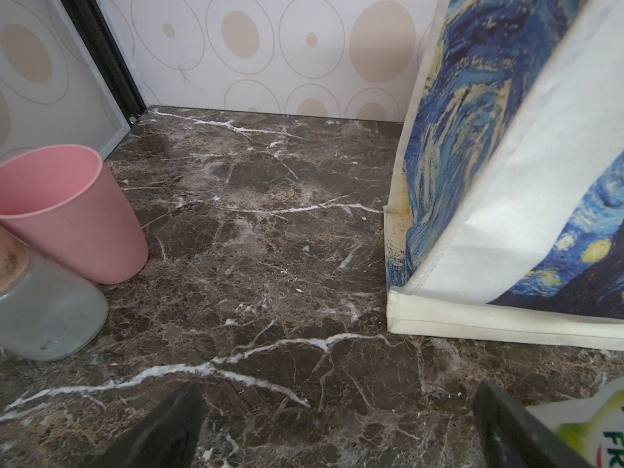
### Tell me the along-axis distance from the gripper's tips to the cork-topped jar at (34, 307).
Roughly 90 mm ahead of the tips.

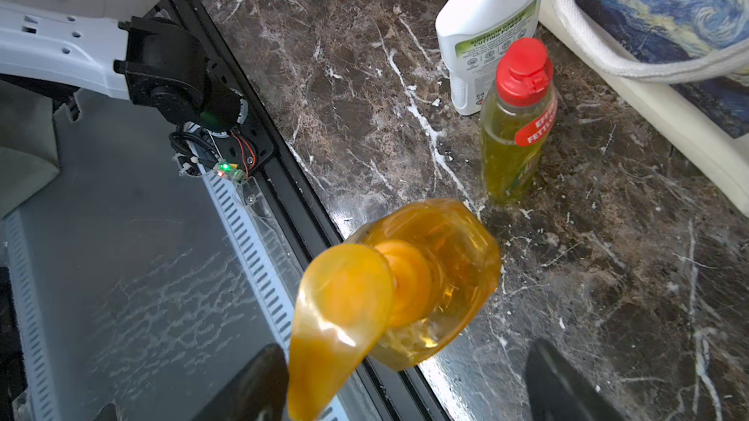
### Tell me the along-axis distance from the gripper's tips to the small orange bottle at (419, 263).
Roughly 43 mm ahead of the tips.

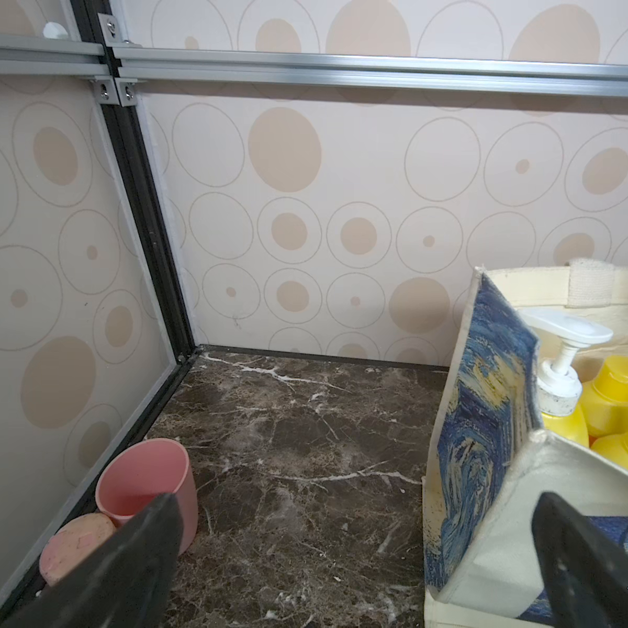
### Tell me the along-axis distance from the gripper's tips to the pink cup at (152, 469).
Roughly 195 mm ahead of the tips.

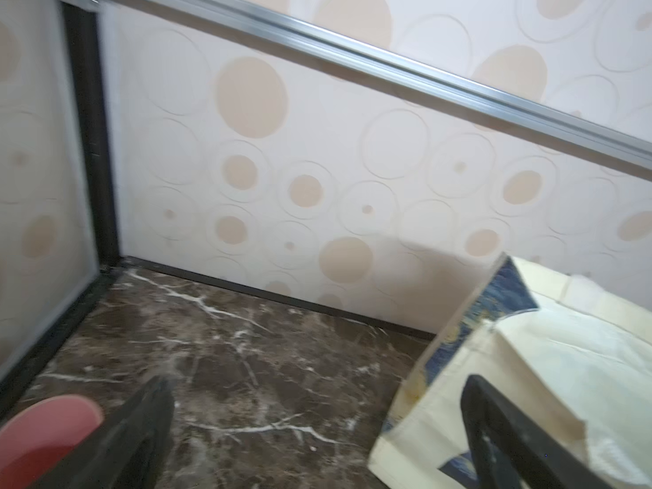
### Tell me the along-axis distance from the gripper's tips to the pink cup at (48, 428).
Roughly 102 mm ahead of the tips.

